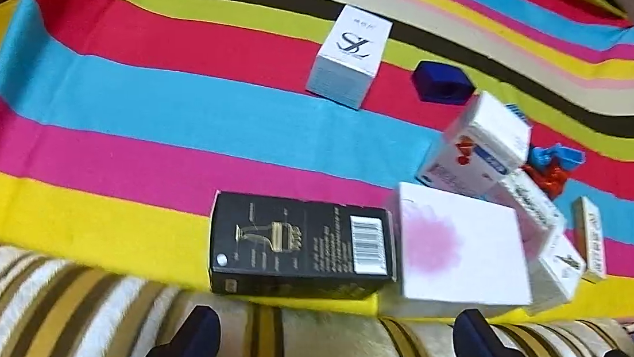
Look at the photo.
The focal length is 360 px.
Suppose the striped cloth at [169, 116] gets nudged to the right in the picture; would it end up more centred?
=> yes
After a horizontal flip of this frame, like a selfie preview, where would the dark blue block at [442, 79] appear: right or left?
=> left
Swinging the camera to the right, is the pink blot at [431, 242] lost from view earlier or later than the middle of the current shot?
=> later
